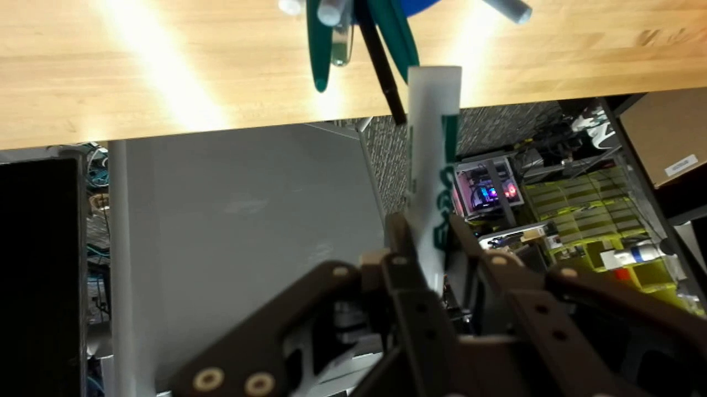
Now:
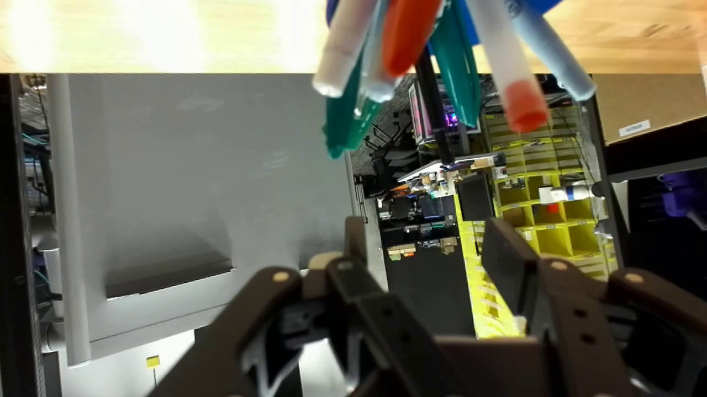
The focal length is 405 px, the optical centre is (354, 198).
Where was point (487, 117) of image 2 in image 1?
[528, 188]
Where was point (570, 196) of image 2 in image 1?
[637, 258]
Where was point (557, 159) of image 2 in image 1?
[613, 221]
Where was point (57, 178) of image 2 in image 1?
[114, 271]
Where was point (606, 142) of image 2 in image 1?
[655, 185]
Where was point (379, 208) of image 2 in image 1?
hidden
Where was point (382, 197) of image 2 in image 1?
hidden
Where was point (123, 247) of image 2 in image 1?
[173, 338]
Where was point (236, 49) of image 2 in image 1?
[257, 100]
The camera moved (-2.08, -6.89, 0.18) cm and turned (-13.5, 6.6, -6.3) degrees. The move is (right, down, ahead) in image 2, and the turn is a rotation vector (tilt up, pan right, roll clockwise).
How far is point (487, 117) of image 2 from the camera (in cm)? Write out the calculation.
Match in image 1: (528, 188)
Lens distortion: small
With the camera's turn undone = (528, 188) rotated by (13.5, -6.6, 6.3) degrees = (484, 109)
Shift in y = 109 − 117 = -8 px, too small to triangulate
Estimated depth ≈ 369.8 cm
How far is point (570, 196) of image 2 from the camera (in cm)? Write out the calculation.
Match in image 1: (637, 258)
Lens distortion: small
With the camera's turn undone = (637, 258) rotated by (13.5, -6.6, 6.3) degrees = (567, 187)
Shift in y = 187 − 196 = -9 px, too small to triangulate
Estimated depth ≈ 322.3 cm
